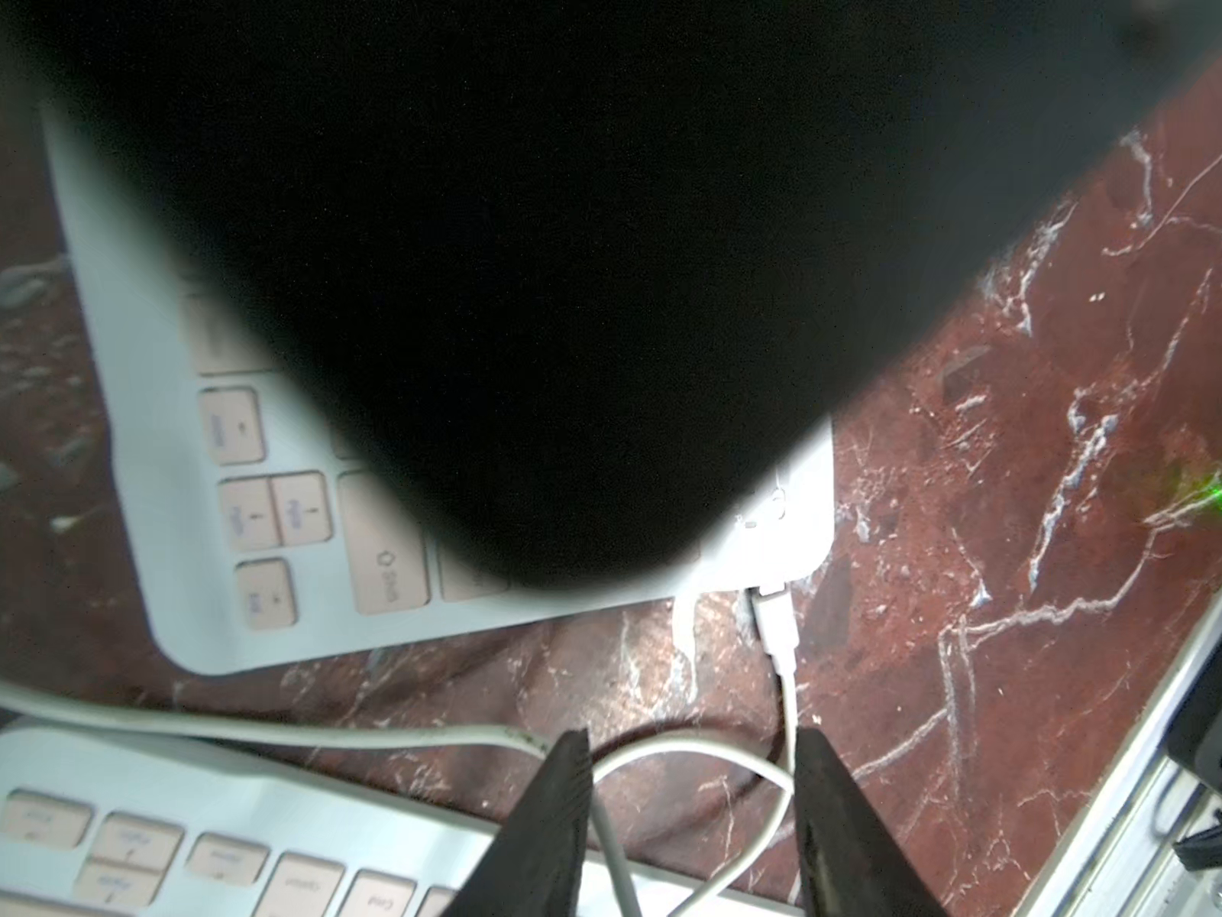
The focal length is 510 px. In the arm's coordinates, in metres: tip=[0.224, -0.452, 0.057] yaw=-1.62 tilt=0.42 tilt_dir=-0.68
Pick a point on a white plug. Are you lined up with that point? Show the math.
White plug: pixel (775, 620)
Going straight down, the gripper lands at: (651, 645)
Offset right in the image ≈ 0.035 m
Offset up in the image ≈ 0.002 m
Image right, in the arm's axes = (cos(yaw), sin(yaw)) = (cos(-1.62), sin(-1.62)) = (-0.049, -0.999)
Image up, in the arm's axes = (-sin(yaw), cos(yaw)) = (0.999, -0.049)
Move = offset right × image right + offset up × image up = 0.035 × (-0.049, -0.999) + 0.002 × (0.999, -0.049) = (0.000, -0.035) m
Goal = tip + move = (0.224, -0.452) + (0.000, -0.035) = (0.224, -0.487) m
Length of the move = √(0.000² + (-0.035)²) = 0.035 m
Lined up (within 0.02 m)? 0.035 ≥ 0.02, so no
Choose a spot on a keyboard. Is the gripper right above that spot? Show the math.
Keyboard: pixel (116, 333)
Going straight down, the gripper lands at: (651, 645)
Offset right in the image ≈ -0.102 m
Offset up in the image ≈ 0.072 m
Image right, in the arm's axes = (cos(yaw), sin(yaw)) = (cos(-1.62), sin(-1.62)) = (-0.049, -0.999)
Image up, in the arm's axes = (-sin(yaw), cos(yaw)) = (0.999, -0.049)
Move = offset right × image right + offset up × image up = -0.102 × (-0.049, -0.999) + 0.072 × (0.999, -0.049) = (0.077, 0.098) m
Goal = tip + move = (0.224, -0.452) + (0.077, 0.098) = (0.301, -0.354) m
Length of the move = √(0.077² + 0.098²) = 0.125 m
Lined up (within 0.02 m)? 0.125 ≥ 0.02, so no
